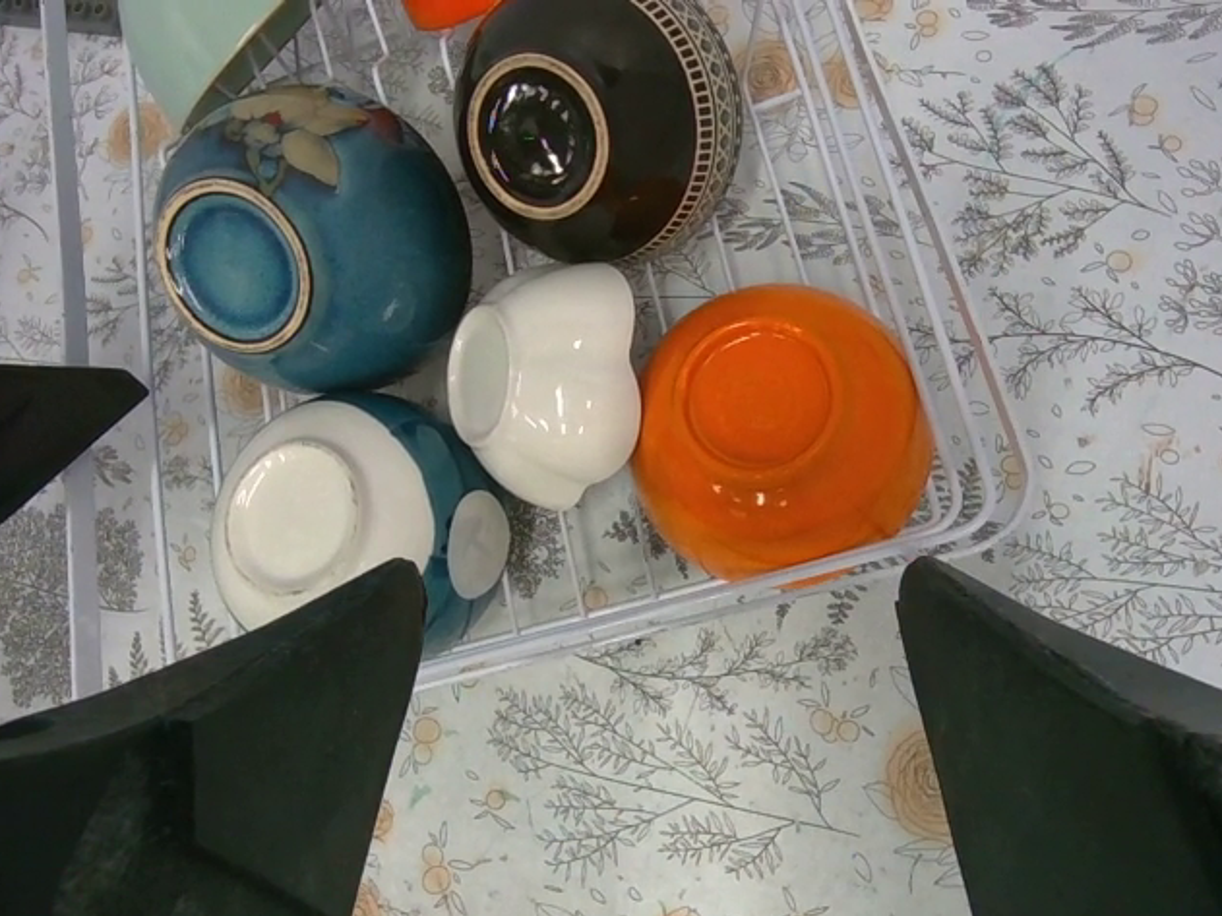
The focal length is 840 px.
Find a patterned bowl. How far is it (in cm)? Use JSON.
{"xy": [310, 227], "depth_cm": 28.4}
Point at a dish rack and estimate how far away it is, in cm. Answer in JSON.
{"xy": [824, 221], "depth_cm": 36.6}
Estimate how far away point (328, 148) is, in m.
0.290
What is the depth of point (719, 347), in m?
0.280
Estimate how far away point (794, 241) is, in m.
0.364
